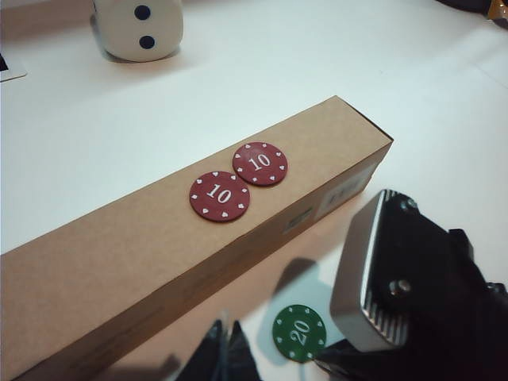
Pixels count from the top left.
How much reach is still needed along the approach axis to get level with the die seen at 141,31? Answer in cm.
Around 33.3 centimetres forward.
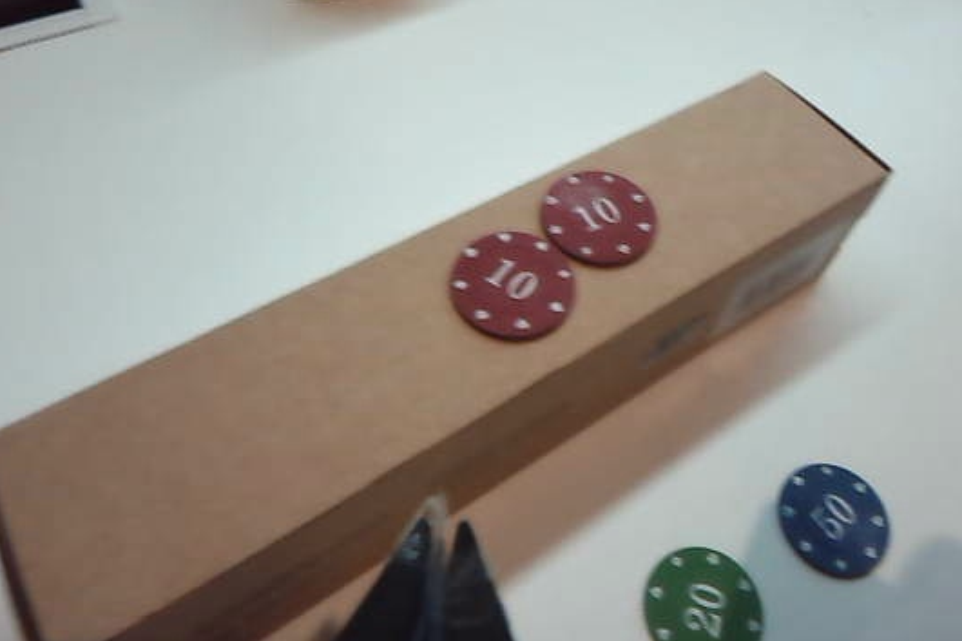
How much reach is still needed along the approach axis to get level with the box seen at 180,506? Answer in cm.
Around 7.8 centimetres forward.
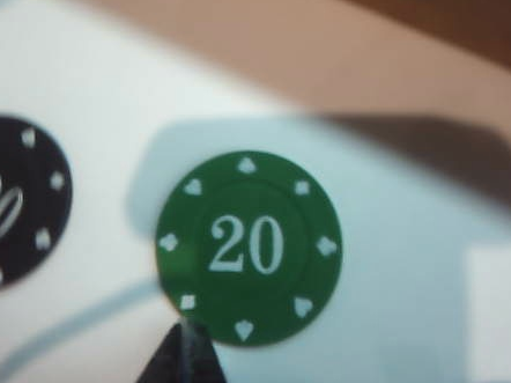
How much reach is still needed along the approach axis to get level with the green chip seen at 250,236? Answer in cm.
Around 1.8 centimetres forward.
